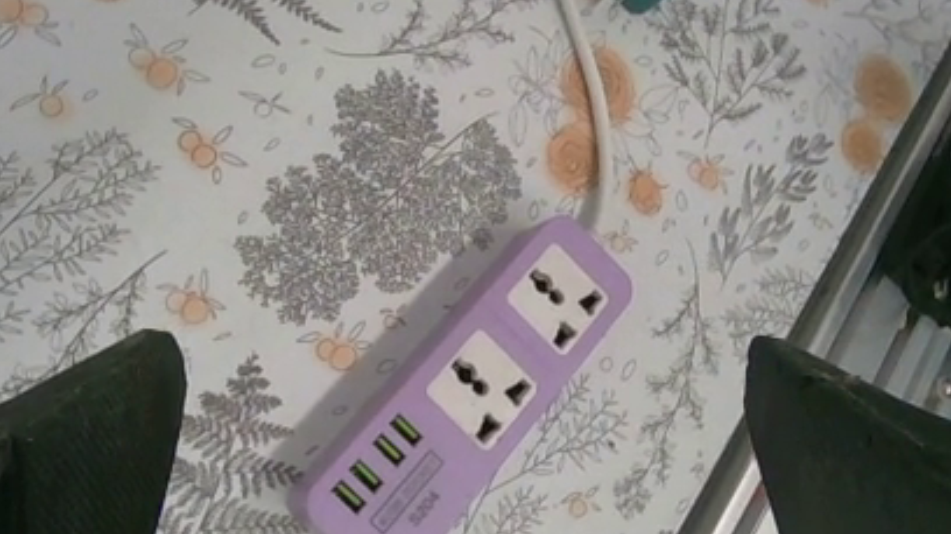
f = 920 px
Only counting the approach direction, the floral cloth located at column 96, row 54 is forward of the fingertip plane by 19.9 centimeters.
Only counting the approach direction, the purple power strip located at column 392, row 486 is forward of the fingertip plane by 6.1 centimeters.
In this image, the floral cloth sits on the gripper's left.
Measured against the claw, the purple power strip lies left.
